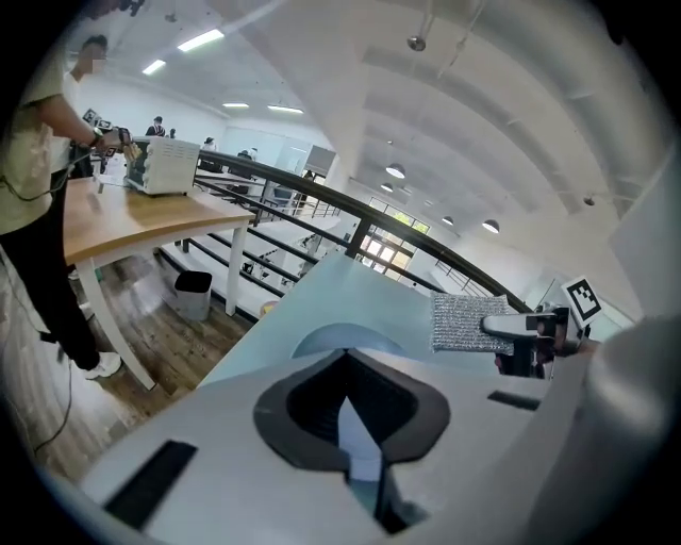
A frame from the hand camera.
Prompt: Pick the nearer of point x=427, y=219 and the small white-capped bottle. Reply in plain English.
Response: I can't spot any small white-capped bottle.

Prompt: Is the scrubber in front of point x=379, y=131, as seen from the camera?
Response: Yes

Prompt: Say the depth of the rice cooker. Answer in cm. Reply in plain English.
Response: This image doesn't seem to have a rice cooker in it.

